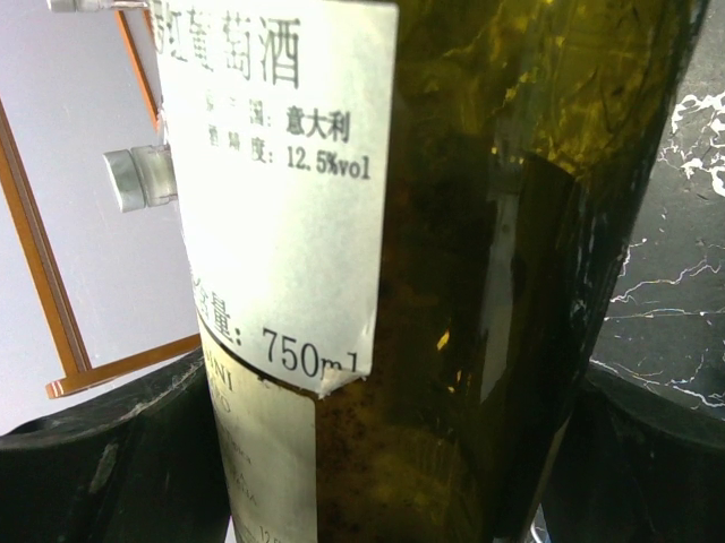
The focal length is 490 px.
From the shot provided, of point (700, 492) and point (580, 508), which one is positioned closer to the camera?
point (700, 492)

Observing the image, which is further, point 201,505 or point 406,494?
point 201,505

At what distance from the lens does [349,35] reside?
44 mm

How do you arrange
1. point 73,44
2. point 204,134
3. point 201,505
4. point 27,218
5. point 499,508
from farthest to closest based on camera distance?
point 73,44 → point 27,218 → point 201,505 → point 499,508 → point 204,134

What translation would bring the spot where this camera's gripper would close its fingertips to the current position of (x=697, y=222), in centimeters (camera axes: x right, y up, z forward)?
(15.9, 4.4, 8.2)

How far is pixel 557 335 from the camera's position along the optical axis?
0.063 m

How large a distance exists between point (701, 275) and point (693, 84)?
3.68 inches

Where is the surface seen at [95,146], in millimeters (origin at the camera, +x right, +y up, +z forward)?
(-313, 147, 595)

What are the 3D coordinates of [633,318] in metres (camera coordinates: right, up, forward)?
(0.160, -0.028, 0.277)

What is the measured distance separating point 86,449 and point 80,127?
2.070ft

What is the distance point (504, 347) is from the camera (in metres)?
0.060

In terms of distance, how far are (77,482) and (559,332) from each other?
2.59 inches

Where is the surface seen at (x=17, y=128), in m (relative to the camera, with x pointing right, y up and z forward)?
(-0.382, 0.159, 0.566)

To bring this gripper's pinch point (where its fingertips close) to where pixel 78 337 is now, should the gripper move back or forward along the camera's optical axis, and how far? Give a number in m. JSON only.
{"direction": "forward", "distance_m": 0.238}

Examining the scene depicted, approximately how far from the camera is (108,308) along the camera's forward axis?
58.0cm

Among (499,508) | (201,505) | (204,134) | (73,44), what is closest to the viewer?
(204,134)

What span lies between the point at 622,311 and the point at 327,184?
0.934 ft

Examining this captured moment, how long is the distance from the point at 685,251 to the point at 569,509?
0.196m

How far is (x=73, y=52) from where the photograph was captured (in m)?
0.597

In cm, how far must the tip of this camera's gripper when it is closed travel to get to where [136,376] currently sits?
29.7

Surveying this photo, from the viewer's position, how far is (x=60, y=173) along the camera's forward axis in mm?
578

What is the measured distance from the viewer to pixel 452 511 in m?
0.072

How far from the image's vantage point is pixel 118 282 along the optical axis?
1.927 ft

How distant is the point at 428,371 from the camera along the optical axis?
60mm

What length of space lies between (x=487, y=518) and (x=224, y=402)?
0.147ft

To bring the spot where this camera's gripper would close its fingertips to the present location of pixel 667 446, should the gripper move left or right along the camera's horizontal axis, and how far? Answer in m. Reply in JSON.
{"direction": "right", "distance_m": 0.034}

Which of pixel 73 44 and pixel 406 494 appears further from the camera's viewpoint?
pixel 73 44
